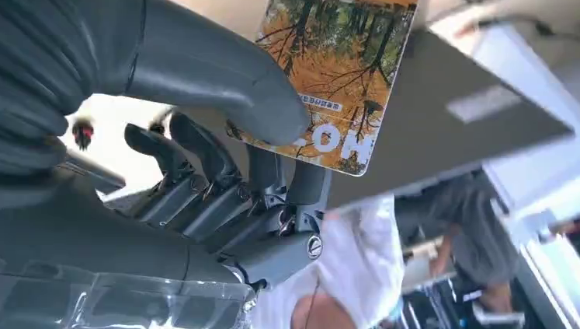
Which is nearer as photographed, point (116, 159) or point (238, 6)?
point (238, 6)

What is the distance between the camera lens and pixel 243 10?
1.182ft

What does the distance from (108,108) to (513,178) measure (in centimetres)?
59.5

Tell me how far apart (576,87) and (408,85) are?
458mm

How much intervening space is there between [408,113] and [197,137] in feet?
0.792

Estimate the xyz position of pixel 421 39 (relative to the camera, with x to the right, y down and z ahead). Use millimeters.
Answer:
(169, -161, 431)

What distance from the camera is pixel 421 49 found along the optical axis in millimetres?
413

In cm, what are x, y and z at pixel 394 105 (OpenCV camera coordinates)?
(10.8, -6.1, 34.7)

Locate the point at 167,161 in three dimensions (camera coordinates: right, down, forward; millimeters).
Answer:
(-56, -1, 154)

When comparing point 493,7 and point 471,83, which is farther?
point 493,7

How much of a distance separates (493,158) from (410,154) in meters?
0.065

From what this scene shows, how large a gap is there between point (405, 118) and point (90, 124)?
0.393 m

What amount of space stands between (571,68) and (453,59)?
411 millimetres

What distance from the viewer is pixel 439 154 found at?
11.30 inches

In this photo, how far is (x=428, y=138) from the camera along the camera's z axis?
0.994ft

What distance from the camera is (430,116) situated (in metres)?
0.321

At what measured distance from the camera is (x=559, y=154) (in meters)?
0.428

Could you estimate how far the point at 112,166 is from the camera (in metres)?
0.551

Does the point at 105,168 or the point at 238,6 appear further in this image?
the point at 105,168

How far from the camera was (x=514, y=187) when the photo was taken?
519 mm

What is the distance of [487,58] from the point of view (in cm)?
51.1
